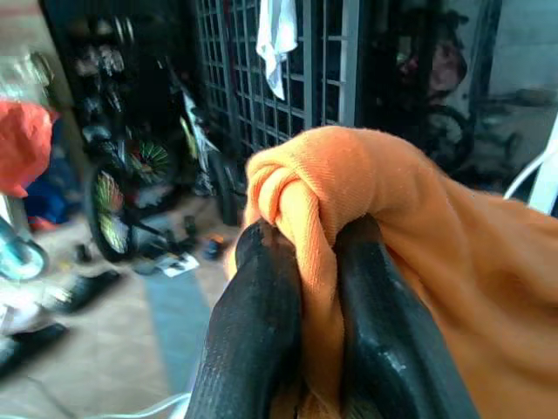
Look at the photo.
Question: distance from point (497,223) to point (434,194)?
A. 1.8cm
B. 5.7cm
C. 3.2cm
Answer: C.

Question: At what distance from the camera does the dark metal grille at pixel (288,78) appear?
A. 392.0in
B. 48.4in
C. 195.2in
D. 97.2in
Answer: B.

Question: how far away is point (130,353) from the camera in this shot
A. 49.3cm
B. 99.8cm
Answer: B.

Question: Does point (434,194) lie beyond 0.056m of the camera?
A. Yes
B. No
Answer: A.

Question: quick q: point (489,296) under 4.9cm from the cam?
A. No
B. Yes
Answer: A.

